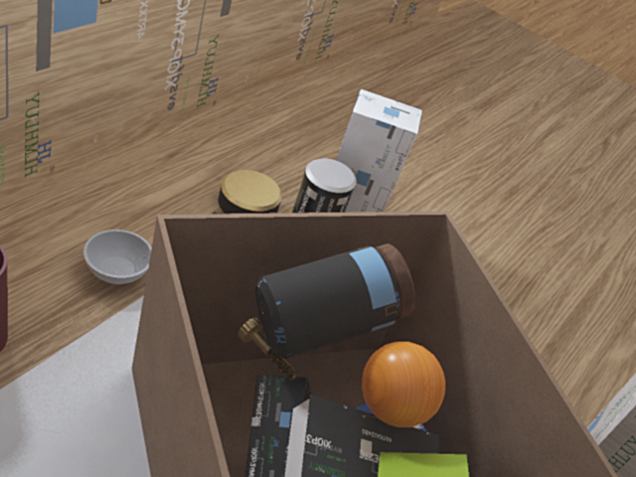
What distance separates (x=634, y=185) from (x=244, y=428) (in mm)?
938

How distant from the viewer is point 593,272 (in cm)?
114.2

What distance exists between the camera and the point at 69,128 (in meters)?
1.078

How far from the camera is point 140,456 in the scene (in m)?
0.716

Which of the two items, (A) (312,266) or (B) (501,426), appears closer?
(A) (312,266)

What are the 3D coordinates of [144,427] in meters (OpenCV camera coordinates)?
(-0.171, 0.186, 0.726)

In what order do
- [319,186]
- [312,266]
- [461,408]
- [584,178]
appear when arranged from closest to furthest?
[312,266] < [461,408] < [319,186] < [584,178]

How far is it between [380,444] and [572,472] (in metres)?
0.155

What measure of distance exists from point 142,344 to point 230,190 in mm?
325

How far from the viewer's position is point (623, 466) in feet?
2.265

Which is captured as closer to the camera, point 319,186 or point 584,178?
point 319,186

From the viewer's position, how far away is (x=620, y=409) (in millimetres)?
725

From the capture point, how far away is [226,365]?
32.32 inches

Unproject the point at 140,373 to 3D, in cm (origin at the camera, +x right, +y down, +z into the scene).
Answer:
(-17.7, 13.5, 73.9)

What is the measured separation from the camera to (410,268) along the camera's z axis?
81.0cm

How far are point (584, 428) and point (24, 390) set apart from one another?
0.523m

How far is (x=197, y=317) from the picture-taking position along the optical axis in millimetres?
755
